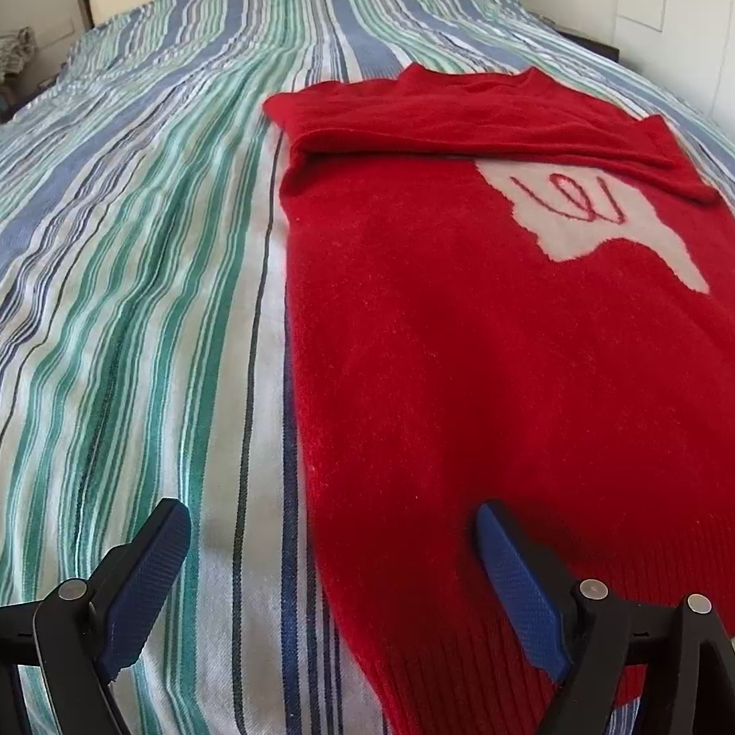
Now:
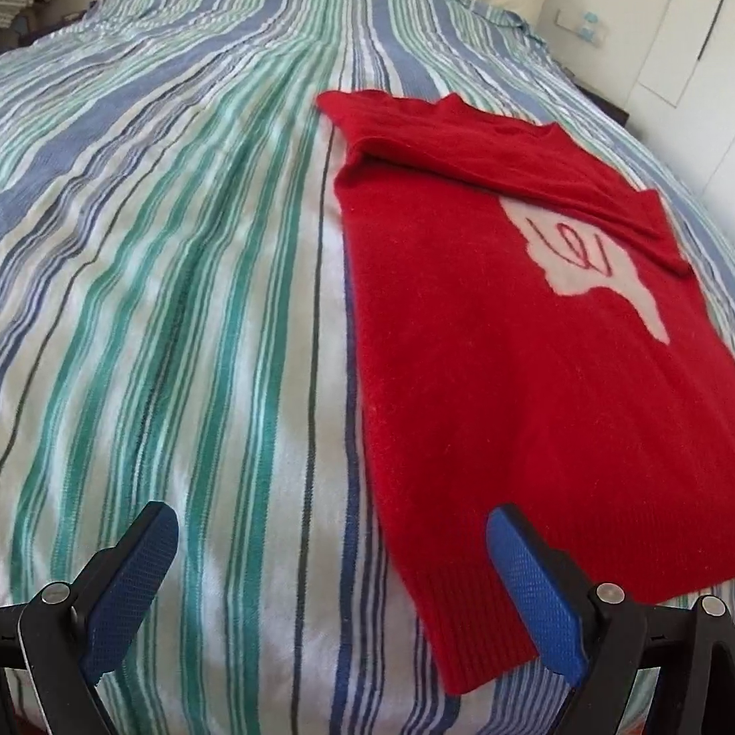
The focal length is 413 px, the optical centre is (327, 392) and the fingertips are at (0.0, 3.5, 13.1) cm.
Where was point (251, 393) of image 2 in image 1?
[176, 468]
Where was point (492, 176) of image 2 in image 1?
[460, 139]
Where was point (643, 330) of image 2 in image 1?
[674, 282]
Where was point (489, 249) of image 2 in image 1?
[458, 226]
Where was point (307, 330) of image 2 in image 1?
[240, 378]
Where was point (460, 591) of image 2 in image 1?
[427, 685]
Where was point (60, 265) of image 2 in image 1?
[13, 352]
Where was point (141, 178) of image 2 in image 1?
[86, 242]
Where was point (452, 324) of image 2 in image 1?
[408, 333]
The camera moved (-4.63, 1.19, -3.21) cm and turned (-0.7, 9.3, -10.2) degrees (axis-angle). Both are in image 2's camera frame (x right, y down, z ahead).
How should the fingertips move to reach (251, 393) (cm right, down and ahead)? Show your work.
In image 1: (176, 468)
Lens distortion: small
Without the rotation = (176, 468) rotated by (0.7, -9.3, 10.2) degrees = (83, 432)
Disparity in x = 83 − 251 = -168 px
Pixels from centre = 83 − 327 = -244 px
Depth = (focal length × move right − pixels from centre × move ahead) ÷ disparity = (413 × (-4.63) − (-244) × (-3.21)) ÷ (-168) = (-1912.19 − 783.24) ÷ (-168) = -2695.43 ÷ (-168) = 16.0 cm
Right of the camera = (x − centre x) × depth ÷ focal length = (251 − 327) × 16.0 ÷ 413 = -2.9 cm
Down from the camera = (y − centre y) × depth ÷ focal length = (393 − 392) × 16.0 ÷ 413 = 0.0 cm
From the fingertips = (right, down, depth) − fingertips = (-2.9, 0.0, 16.0) − (0.0, 3.5, 13.1) = (-2.9, -3.5, 2.9) cm
Between the fingers? no
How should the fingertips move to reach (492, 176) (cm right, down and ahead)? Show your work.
In image 1: (460, 139)
Lens distortion: noticeable, but triangulation still works here
Without the rotation = (460, 139) rotated by (0.7, -9.3, 10.2) degrees = (431, 165)
Disparity in x = 431 − 492 = -61 px
Pixels from centre = 431 − 327 = 104 px
Depth = (focal length × move right − pixels from centre × move ahead) ÷ disparity = (413 × (-4.63) − 104 × (-3.21)) ÷ (-61) = (-1912.19 − (-333.84)) ÷ (-61) = -1578.35 ÷ (-61) = 25.9 cm
Right of the camera ≈ 12.3 cm
Down from the camera ≈ -16.1 cm
From the fingertips = (right, down, depth) − fingertips = (12.3, -16.1, 25.9) − (0.0, 3.5, 13.1) = (12.3, -19.6, 12.8) cm
Between the fingers? no
